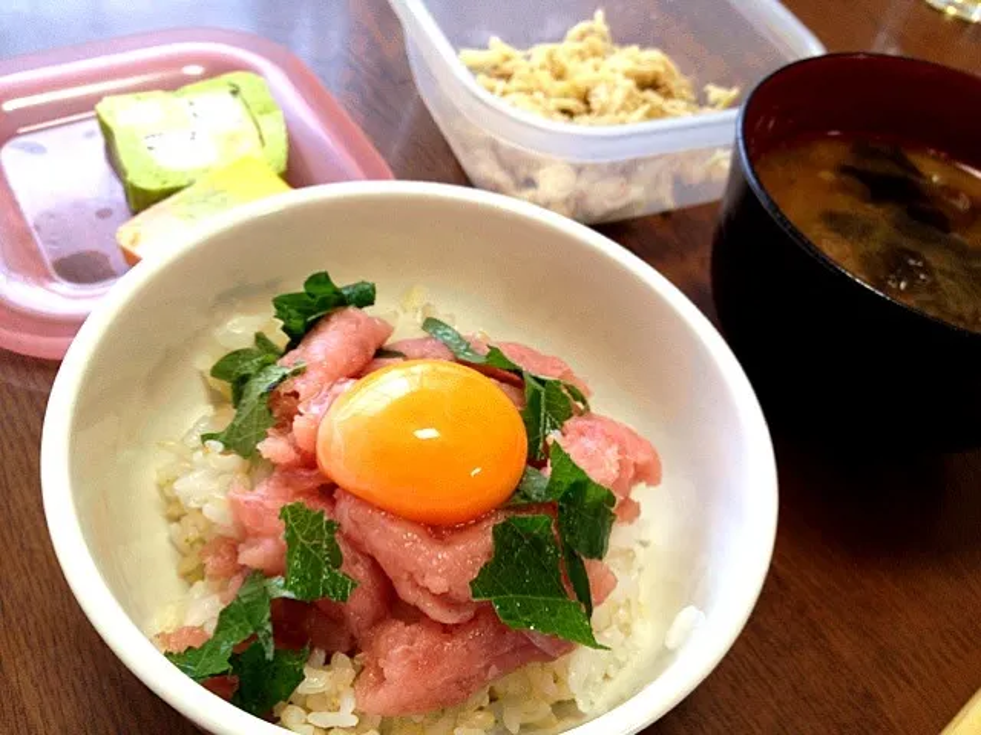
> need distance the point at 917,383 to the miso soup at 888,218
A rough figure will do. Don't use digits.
Six centimetres.
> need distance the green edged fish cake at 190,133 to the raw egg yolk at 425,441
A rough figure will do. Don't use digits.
Fifteen centimetres.
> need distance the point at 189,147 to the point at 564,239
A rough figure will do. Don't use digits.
Eleven centimetres.
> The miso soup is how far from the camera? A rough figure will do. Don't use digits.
Thirty-five centimetres.
